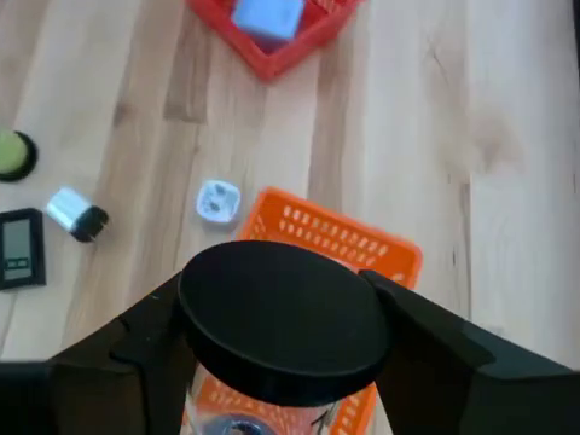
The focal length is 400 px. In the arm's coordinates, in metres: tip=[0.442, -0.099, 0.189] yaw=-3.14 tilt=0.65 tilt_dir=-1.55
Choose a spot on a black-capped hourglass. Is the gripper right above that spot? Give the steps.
Black-capped hourglass: at (283, 317)
Going straight down, the gripper lands at: (278, 287)
Offset right in the image: about -0.001 m
Offset up in the image: about -0.010 m
Image right, in the arm's axes = (cos(yaw), sin(yaw)) = (cos(-3.14), sin(-3.14)) = (-1.000, -0.002)
Image up, in the arm's axes = (-sin(yaw), cos(yaw)) = (0.002, -1.000)
Move = offset right * image right + offset up * image up = -0.001 * (-1.000, -0.002) + (-0.010) * (0.002, -1.000) = (0.001, 0.010) m
Goal = tip + move = (0.442, -0.099) + (0.001, 0.010) = (0.443, -0.089) m
Length of the move = sqrt(0.001^2 + 0.010^2) = 0.010 m
Lined up (within 0.02 m)? 0.010 < 0.02, so yes
